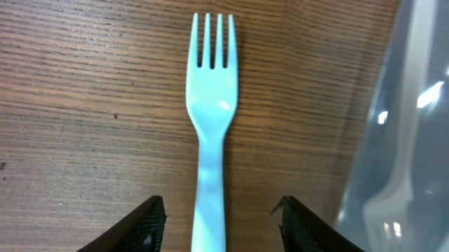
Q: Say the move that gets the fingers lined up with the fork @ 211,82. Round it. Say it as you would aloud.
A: One centimetre left, four centimetres up.
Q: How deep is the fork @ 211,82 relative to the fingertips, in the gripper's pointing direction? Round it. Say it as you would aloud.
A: Four centimetres.
